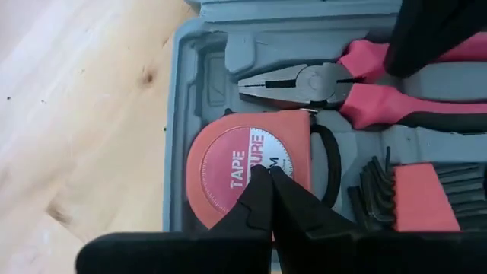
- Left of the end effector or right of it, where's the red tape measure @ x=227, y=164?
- left
